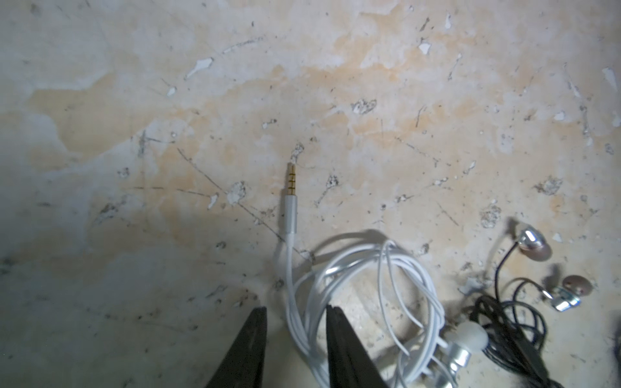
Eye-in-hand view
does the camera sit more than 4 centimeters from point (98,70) yep
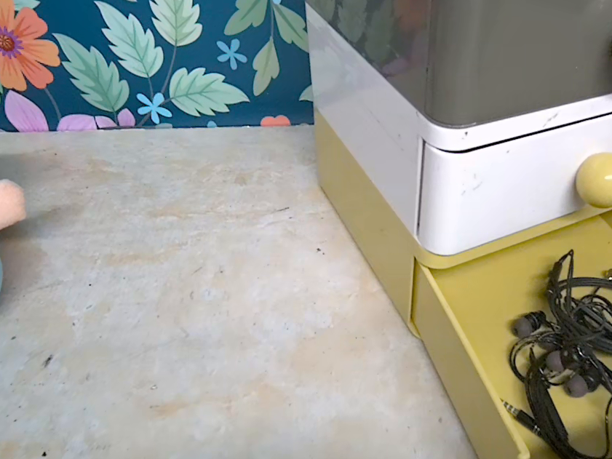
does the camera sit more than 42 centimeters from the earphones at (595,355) nope
